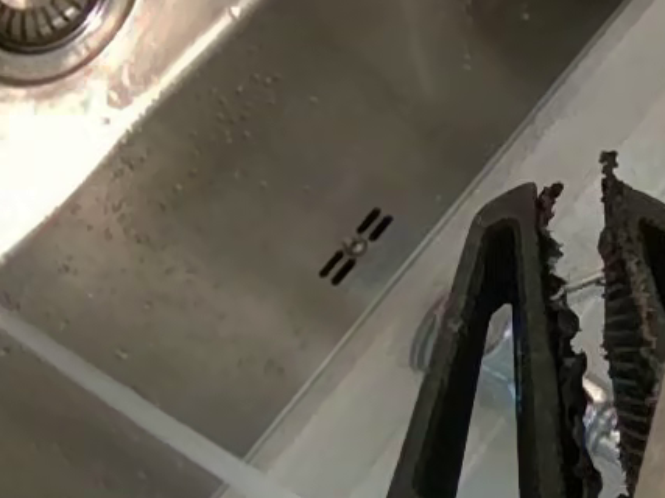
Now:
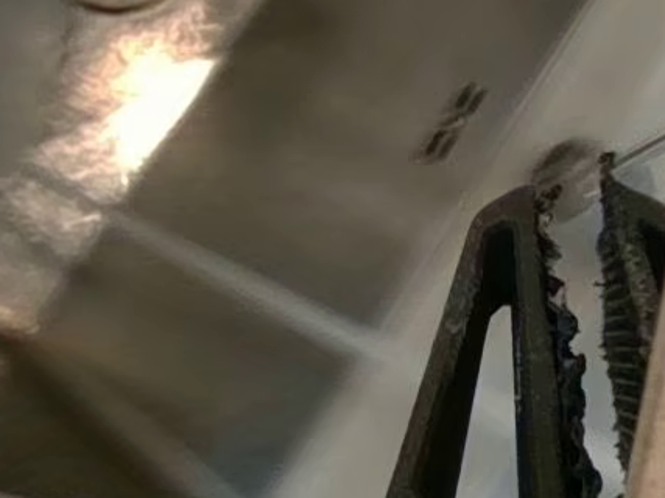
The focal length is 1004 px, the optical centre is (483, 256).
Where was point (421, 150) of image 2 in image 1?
[318, 270]
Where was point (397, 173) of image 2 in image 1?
[291, 291]
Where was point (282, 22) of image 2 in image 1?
[189, 118]
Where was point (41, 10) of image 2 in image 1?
out of view
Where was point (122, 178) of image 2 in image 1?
out of view
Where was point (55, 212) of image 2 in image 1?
out of view
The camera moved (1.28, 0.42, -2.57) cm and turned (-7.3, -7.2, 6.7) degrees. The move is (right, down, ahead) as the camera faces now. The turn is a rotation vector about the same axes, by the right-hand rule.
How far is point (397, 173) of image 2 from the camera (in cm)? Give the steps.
Match in image 1: (291, 291)
Lens distortion: small
With the camera's turn undone = (291, 291) rotated by (7.3, 7.2, -6.7) degrees = (417, 178)
Parallax in x = 417 - 397 = 20 px
Pixels from centre = 417 - 483 = -66 px
Depth = (focal length × move right - pixels from centre × move ahead) / parallax = (1004 × 1.28 - (-66) × (-2.57)) / 20 = (1285.12 - 169.62) / 20 = 1115.5 / 20 = 55.8 cm
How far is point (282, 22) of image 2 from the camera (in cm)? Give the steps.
Match in image 1: (189, 118)
Lens distortion: small
With the camera's turn undone = (189, 118) rotated by (7.3, 7.2, -6.7) degrees = (295, 19)
Parallax in x = 295 - 282 = 13 px
Pixels from centre = 295 - 483 = -188 px
Depth = (focal length × move right - pixels from centre × move ahead) / parallax = (1004 × 1.28 - (-188) × (-2.57)) / 13 = (1285.12 - 483.16) / 13 = 801.96 / 13 = 61.7 cm
